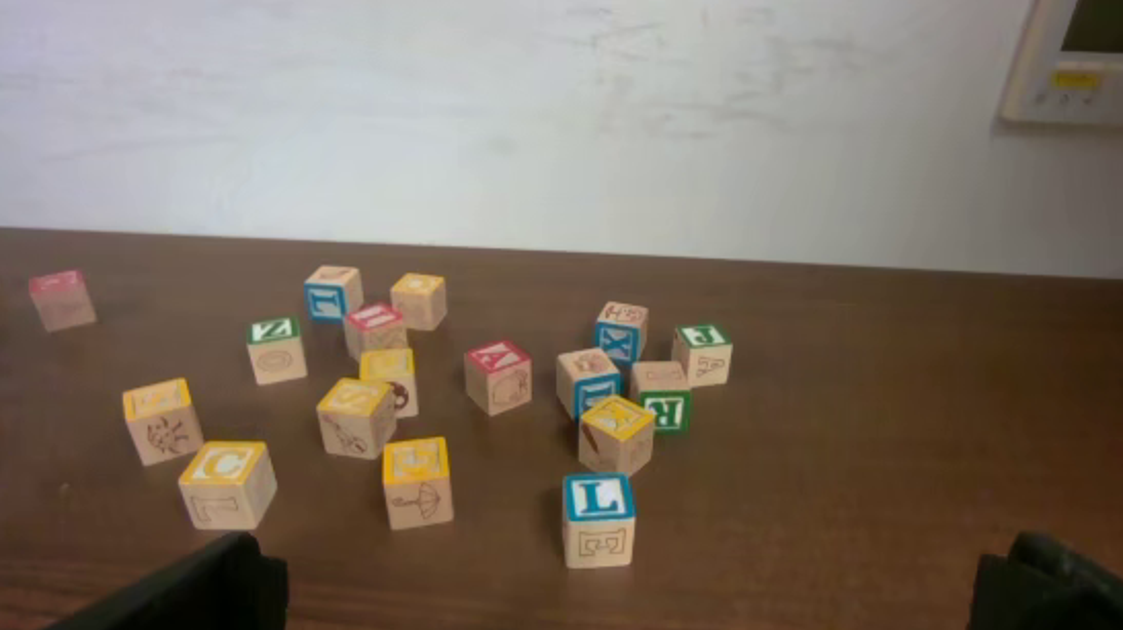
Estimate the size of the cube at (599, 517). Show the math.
Physical size ≈ 4.2 cm
Endpoints: (599, 475), (599, 567)
Size in the image = 567 − 475 = 92 px
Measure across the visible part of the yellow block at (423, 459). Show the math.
Physical size ≈ 3.0 cm
Endpoints: (383, 464), (446, 457)
Size in the image = √((446 − 383)² + (464 − 457)²) = 63 px
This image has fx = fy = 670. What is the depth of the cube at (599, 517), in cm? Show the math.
Distance = focal length × physical size ÷ size in the image = 670 × 4.2 ÷ 92 = 30.6 cm
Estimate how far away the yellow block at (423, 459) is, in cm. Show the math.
Distance = focal length × physical size ÷ size in the image = 670 × 3.0 ÷ 63 = 31.9 cm
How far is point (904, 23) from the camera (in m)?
0.534
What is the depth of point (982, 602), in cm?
9.1
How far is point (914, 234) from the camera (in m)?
0.624
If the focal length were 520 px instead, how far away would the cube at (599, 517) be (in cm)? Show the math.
Distance = focal length × physical size ÷ size in the image = 520 × 4.2 ÷ 92 = 23.7 cm
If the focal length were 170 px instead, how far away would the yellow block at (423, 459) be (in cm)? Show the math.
Distance = focal length × physical size ÷ size in the image = 170 × 3.0 ÷ 63 = 8.1 cm
